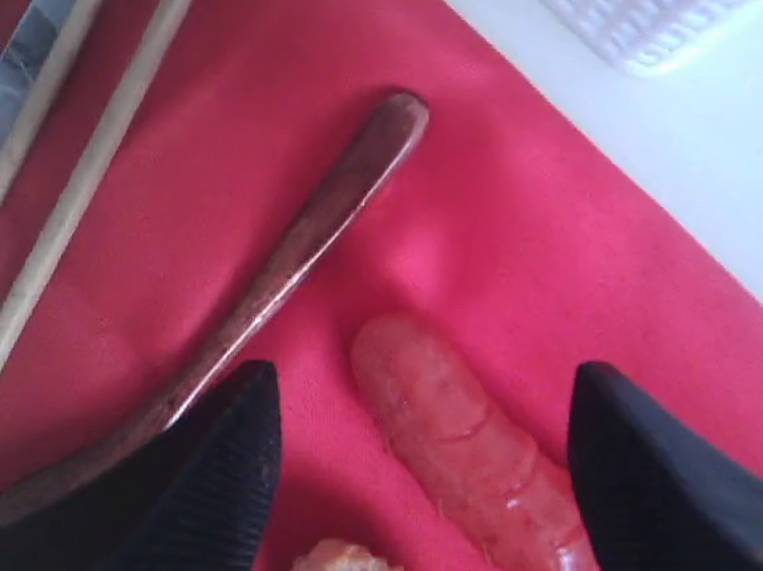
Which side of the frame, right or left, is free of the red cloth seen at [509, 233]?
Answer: left
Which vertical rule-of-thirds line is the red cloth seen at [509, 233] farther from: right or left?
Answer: left
